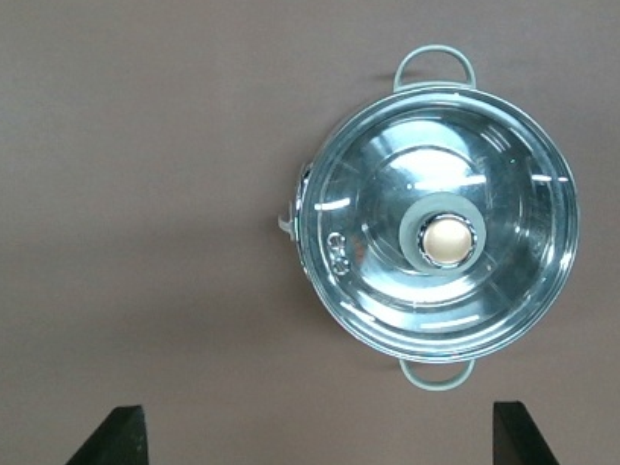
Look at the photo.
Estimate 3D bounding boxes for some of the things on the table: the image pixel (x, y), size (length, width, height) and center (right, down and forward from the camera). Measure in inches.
- silver pot with glass lid: [436, 224], [11.0, 10.3, 7.1], [4.8, 0.4, 21.4] in

